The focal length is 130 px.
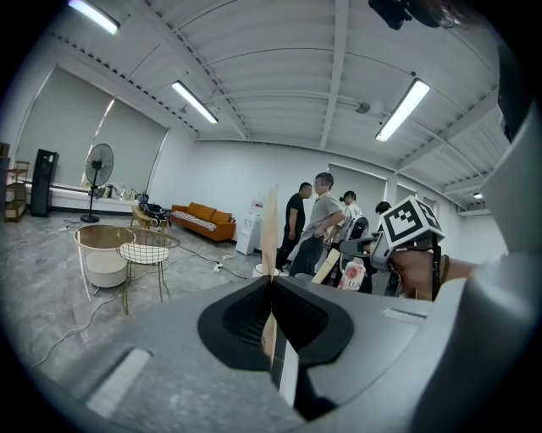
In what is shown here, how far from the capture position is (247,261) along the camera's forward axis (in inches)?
92.23

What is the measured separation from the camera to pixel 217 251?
2370 mm

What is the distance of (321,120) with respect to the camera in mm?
2002

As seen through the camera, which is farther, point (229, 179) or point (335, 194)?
point (229, 179)

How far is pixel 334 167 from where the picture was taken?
2831mm

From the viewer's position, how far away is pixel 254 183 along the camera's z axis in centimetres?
313.3

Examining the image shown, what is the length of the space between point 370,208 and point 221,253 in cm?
348.6

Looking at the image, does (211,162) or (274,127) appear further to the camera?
(211,162)

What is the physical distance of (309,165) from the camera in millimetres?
2892

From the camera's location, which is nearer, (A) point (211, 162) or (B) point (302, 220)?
(B) point (302, 220)

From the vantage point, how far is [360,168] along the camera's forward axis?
8.645ft

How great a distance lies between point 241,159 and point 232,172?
44.7cm

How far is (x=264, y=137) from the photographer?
299.8cm

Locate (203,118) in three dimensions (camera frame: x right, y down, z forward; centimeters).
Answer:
(-176.0, -255.3, 269.2)

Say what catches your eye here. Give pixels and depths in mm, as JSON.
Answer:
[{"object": "pink bottle", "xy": [355, 276], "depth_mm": 300}]

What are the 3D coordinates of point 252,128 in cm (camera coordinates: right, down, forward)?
(-43.8, -219.8, 285.6)

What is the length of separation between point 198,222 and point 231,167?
1720 millimetres

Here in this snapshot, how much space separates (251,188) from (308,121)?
1983 mm
